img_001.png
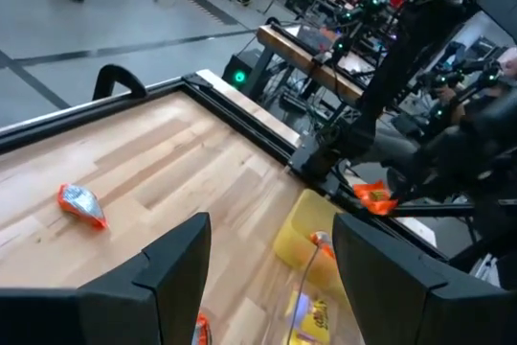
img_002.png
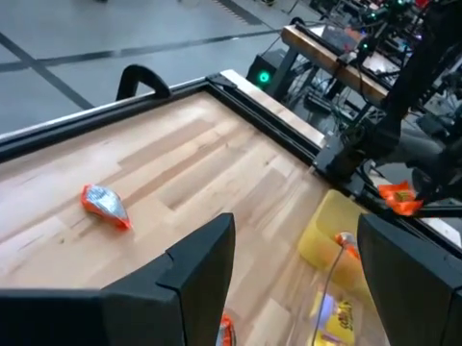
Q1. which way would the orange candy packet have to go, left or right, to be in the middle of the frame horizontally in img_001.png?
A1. Right

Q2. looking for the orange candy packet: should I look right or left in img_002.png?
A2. Left

